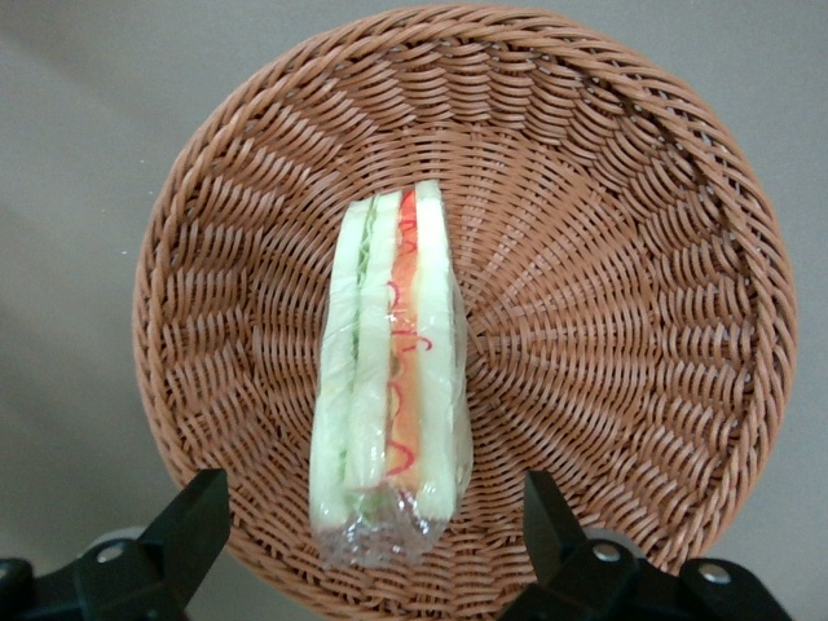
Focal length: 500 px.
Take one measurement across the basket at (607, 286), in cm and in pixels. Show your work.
Physical span: about 29.0 cm
Edges: (141, 390), (777, 231)
Span in the image = sqrt((777 - 141)^2 + (390 - 231)^2) = 656 px
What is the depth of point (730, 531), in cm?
28.0
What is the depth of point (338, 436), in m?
0.17
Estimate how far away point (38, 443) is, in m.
0.32
